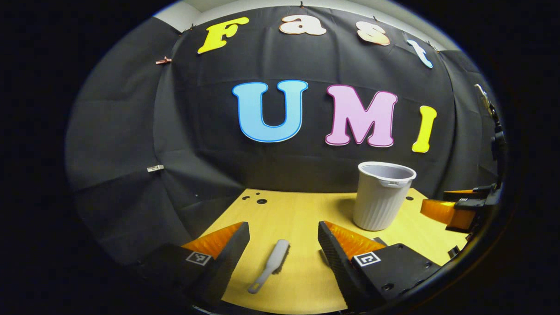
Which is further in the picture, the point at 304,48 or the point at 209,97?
the point at 209,97

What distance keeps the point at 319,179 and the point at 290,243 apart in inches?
16.17

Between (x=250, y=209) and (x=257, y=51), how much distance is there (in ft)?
2.815

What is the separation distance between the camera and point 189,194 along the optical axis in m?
0.644

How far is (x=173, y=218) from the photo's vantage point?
492 millimetres

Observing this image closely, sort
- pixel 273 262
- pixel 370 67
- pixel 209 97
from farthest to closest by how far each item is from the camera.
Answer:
pixel 209 97
pixel 370 67
pixel 273 262

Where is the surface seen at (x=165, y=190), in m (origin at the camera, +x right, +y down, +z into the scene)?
(-0.518, 0.165, 0.501)

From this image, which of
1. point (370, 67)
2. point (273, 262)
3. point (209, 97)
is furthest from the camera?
point (209, 97)

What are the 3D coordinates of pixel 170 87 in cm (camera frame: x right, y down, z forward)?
(-55.5, -39.5, 51.0)

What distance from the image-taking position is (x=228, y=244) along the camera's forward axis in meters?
0.090

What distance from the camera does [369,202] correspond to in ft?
1.348

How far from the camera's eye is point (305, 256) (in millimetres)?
352

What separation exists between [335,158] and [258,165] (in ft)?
1.264

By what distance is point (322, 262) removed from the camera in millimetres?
317

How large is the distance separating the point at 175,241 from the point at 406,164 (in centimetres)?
125.7

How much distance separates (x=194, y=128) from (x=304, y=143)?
23.24 inches

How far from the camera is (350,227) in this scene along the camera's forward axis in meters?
0.466

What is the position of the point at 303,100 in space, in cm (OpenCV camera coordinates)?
(10.1, -28.1, 59.1)

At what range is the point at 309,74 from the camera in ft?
1.751

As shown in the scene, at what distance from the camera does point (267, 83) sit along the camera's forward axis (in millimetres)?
579

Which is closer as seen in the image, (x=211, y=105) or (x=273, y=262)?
(x=273, y=262)

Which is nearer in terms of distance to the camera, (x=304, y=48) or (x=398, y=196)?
(x=398, y=196)

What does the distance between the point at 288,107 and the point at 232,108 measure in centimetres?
26.7
